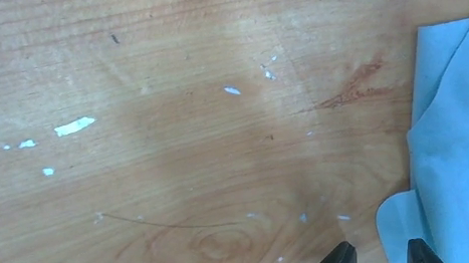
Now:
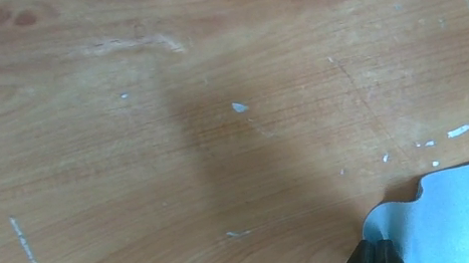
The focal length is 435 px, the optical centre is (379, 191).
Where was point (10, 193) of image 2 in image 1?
out of view
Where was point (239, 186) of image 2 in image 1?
out of view
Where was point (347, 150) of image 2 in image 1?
out of view
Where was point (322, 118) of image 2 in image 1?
out of view
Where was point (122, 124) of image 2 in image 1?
out of view
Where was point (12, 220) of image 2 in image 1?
out of view
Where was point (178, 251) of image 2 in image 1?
out of view
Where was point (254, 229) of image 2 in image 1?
out of view
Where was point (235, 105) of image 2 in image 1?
out of view
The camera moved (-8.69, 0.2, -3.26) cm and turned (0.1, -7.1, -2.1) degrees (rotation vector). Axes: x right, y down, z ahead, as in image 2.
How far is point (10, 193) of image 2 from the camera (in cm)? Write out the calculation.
In image 1: out of view, so can't triangulate
Depth by eye ≈ 11.2 cm
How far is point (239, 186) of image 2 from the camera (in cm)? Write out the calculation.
In image 1: out of view, so can't triangulate
Depth by eye ≈ 13.0 cm
